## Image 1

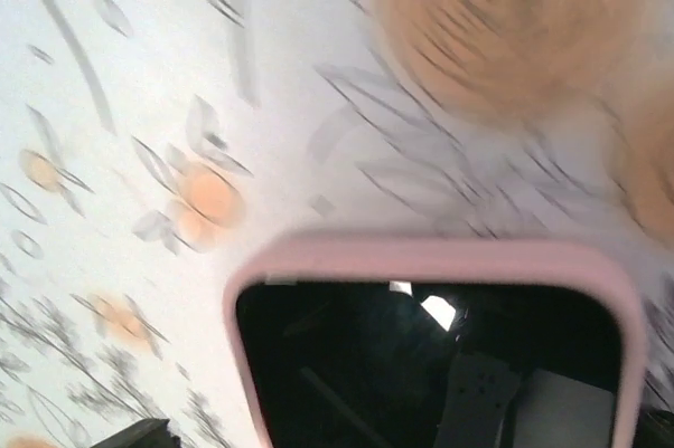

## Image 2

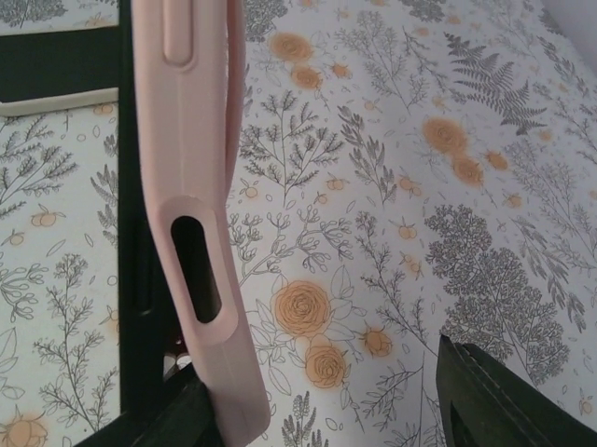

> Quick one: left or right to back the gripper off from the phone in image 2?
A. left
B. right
B
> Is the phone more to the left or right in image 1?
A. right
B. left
A
